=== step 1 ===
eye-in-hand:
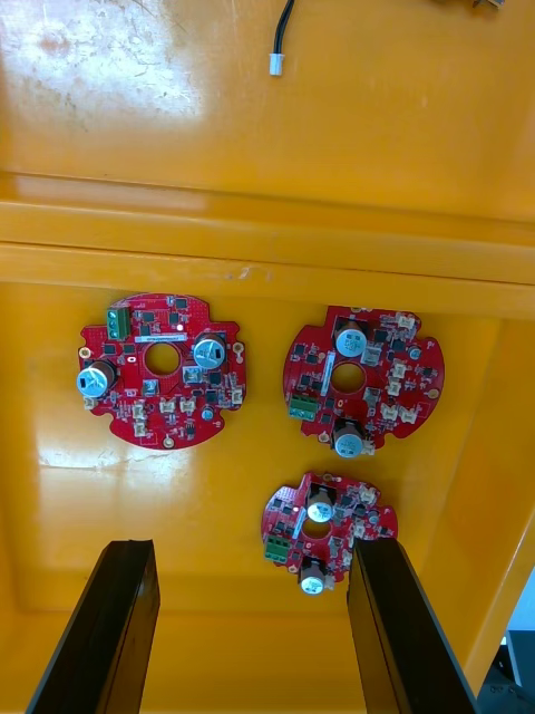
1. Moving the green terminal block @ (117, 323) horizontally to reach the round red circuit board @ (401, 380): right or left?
right
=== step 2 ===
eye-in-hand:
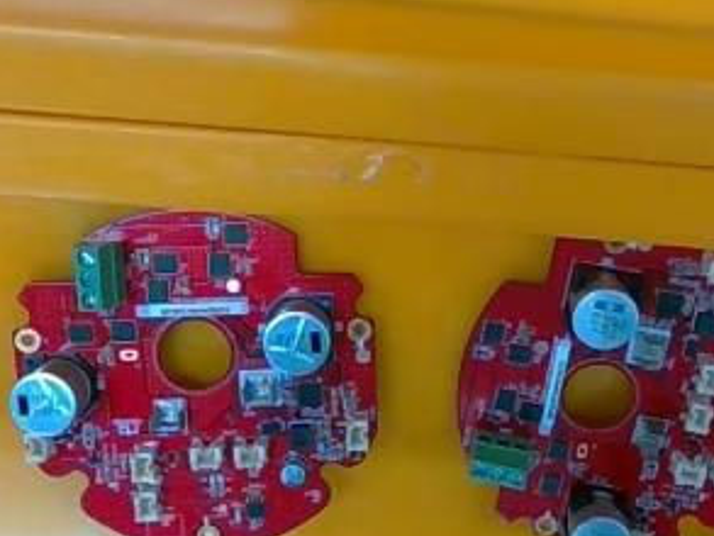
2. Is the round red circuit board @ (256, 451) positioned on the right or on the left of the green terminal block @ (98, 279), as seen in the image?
right
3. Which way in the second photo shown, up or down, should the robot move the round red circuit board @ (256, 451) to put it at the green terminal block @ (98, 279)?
up
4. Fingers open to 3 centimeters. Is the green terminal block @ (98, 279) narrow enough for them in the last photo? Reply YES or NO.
YES
